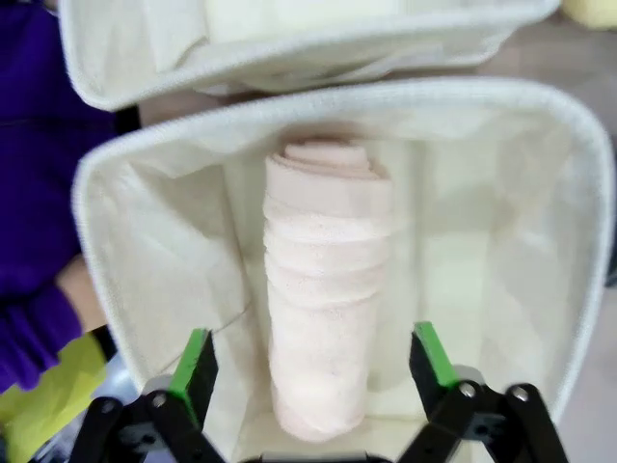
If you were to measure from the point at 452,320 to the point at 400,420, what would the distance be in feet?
0.377

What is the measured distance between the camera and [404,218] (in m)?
0.233

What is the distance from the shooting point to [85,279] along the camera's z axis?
0.343 metres

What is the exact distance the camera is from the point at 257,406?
27.3 cm

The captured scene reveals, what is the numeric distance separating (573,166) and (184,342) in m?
0.227

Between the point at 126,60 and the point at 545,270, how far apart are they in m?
0.242

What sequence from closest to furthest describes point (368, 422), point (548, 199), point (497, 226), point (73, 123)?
point (548, 199) < point (497, 226) < point (368, 422) < point (73, 123)

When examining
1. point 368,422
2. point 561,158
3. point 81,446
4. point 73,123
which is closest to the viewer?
point 81,446

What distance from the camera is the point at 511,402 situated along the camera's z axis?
0.272 ft

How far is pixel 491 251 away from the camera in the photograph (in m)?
0.220

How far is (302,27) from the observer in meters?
0.202

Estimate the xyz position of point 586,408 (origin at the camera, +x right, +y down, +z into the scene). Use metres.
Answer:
(0.286, 0.175, 0.243)

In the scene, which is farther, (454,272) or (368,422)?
(368,422)

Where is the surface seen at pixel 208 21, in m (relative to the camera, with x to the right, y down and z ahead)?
(-0.071, -0.154, 0.211)

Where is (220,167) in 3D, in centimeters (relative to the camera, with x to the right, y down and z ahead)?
(-6.3, -5.0, 24.3)

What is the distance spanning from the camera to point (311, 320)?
0.203 meters

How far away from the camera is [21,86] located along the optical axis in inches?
9.69

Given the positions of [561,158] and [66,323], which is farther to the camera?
[66,323]

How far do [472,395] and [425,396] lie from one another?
0.026 m

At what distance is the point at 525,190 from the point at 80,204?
221 mm

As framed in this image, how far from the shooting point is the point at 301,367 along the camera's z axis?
0.218m

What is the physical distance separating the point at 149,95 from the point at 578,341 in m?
0.198

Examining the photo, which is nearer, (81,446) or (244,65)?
(81,446)
